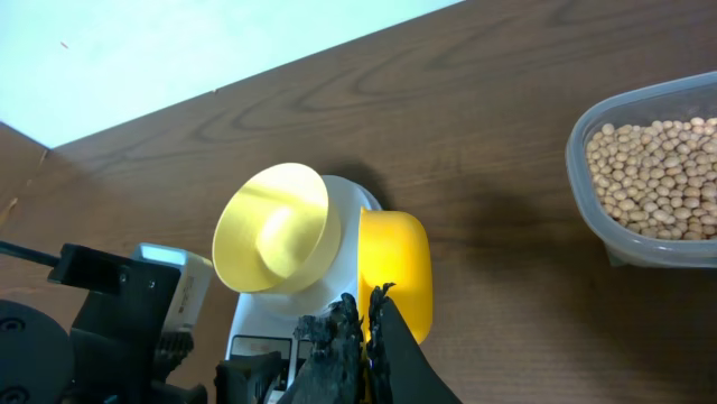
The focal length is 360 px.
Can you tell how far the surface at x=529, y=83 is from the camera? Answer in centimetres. 36.6cm
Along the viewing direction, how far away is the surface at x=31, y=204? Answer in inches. 29.2in
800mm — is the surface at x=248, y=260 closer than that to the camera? Yes
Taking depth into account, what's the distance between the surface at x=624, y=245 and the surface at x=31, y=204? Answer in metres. 0.978m
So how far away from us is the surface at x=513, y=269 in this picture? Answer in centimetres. 28.6cm
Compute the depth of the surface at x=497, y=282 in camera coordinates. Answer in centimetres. 28.7cm
